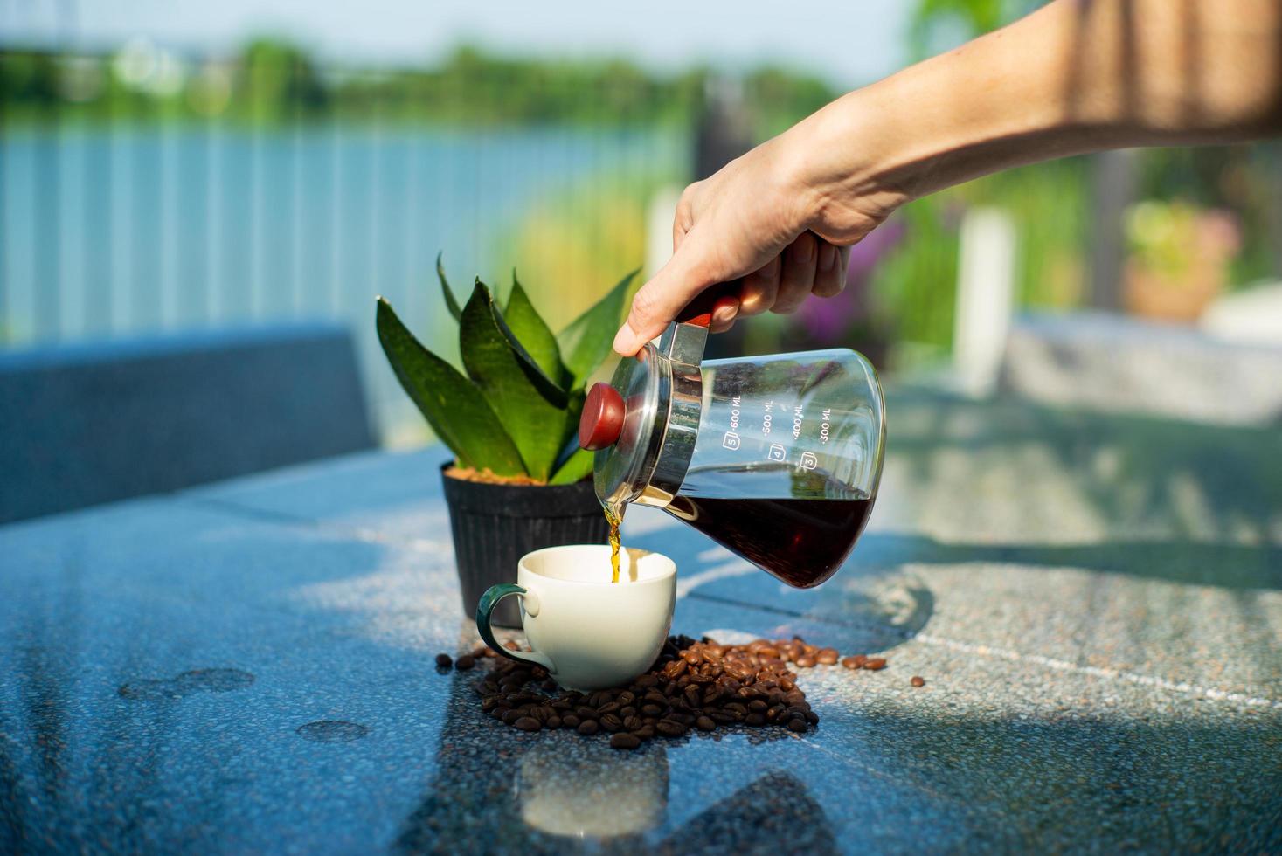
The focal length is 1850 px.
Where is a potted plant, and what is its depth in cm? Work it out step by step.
Pixel: (508, 425)
Endpoints: (513, 272), (518, 625)
Span in the image = sqrt((518 - 513)**2 + (625 - 272)**2) = 353 px
Real span ~ 20.9 cm
Distance from the camera = focal length * real span / span in the image = 1850 * 20.9 / 353 = 109.5 cm
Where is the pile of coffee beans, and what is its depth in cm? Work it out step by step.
Pixel: (668, 693)
Endpoints: (483, 705), (883, 666)
Span in the image = sqrt((883 - 483)**2 + (705 - 666)**2) = 402 px
Real span ~ 21.5 cm
Distance from the camera = focal length * real span / span in the image = 1850 * 21.5 / 402 = 98.9 cm
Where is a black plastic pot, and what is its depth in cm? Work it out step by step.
Pixel: (515, 531)
Endpoints: (454, 556), (595, 496)
Span in the image = sqrt((595 - 454)**2 + (556 - 496)**2) = 153 px
Real span ~ 9.0 cm
Distance from the camera = focal length * real span / span in the image = 1850 * 9.0 / 153 = 108.8 cm
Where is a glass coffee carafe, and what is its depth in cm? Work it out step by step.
Pixel: (744, 449)
Endpoints: (587, 403), (877, 485)
Span in the image = sqrt((877 - 587)**2 + (485 - 403)**2) = 301 px
Real span ~ 15.8 cm
Distance from the camera = focal length * real span / span in the image = 1850 * 15.8 / 301 = 97.1 cm
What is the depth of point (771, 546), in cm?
100.2
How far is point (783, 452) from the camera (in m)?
0.969
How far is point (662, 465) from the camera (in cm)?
94.7
